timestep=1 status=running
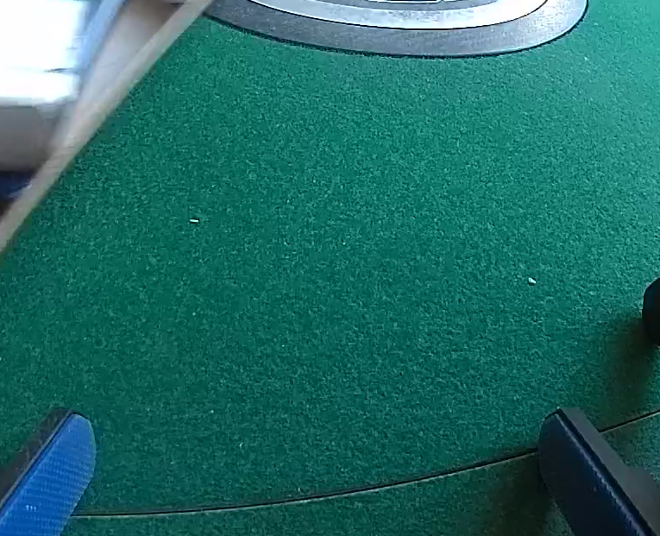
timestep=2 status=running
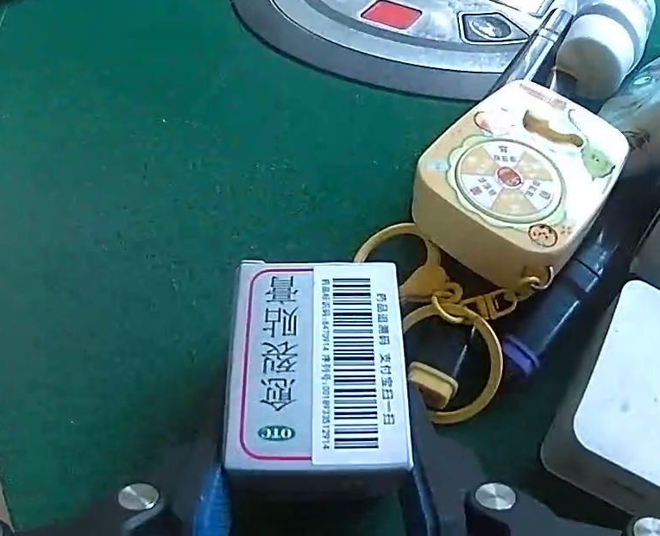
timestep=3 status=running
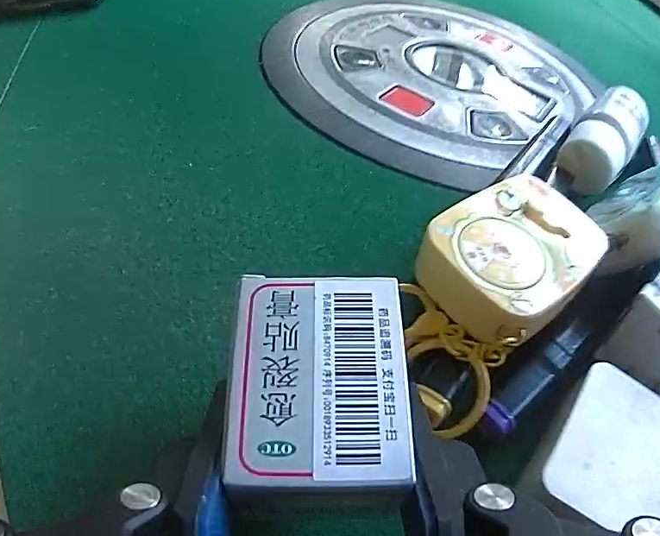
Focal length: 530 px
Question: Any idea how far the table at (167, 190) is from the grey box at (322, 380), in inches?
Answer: 5.4 inches

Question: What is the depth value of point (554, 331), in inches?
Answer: 6.3 inches

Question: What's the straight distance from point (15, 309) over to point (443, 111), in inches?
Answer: 8.5 inches

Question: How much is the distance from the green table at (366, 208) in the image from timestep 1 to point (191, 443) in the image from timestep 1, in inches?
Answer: 3.1 inches

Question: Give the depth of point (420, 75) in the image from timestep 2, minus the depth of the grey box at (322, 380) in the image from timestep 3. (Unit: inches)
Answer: 4.4 inches

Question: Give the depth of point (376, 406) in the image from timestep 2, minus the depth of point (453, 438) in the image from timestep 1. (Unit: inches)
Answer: -1.0 inches

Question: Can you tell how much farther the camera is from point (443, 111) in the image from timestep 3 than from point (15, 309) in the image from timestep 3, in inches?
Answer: 4.1 inches

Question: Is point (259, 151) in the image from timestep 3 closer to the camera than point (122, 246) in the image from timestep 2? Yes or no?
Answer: no

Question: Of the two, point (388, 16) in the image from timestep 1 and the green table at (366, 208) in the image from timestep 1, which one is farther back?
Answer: point (388, 16) in the image from timestep 1

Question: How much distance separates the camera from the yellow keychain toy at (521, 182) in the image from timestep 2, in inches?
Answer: 5.0 inches

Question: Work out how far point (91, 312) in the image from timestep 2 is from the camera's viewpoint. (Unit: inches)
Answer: 5.9 inches

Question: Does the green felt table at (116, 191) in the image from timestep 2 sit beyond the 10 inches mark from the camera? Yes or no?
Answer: no

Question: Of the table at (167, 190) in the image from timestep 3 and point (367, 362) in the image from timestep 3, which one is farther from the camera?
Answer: the table at (167, 190) in the image from timestep 3

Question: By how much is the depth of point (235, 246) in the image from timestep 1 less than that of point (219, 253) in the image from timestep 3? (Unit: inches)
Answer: 1.7 inches

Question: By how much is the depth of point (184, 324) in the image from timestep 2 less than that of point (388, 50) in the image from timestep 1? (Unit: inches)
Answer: 1.8 inches

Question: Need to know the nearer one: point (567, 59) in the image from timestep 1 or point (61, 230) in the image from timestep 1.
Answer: point (61, 230) in the image from timestep 1

